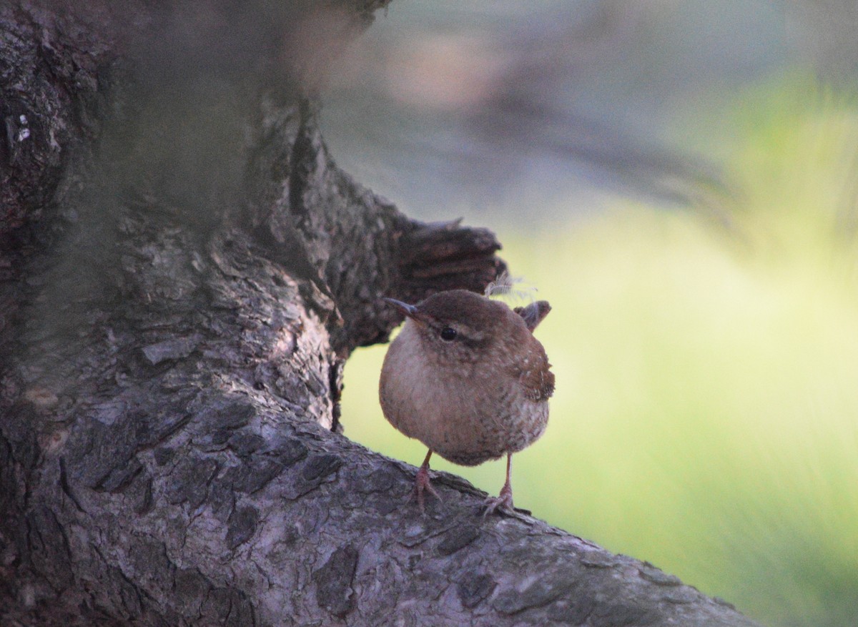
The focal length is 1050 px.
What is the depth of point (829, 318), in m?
0.183
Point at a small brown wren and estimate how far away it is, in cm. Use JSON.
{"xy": [467, 381], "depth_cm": 33.5}
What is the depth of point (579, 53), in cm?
20.1
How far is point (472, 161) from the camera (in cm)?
21.9
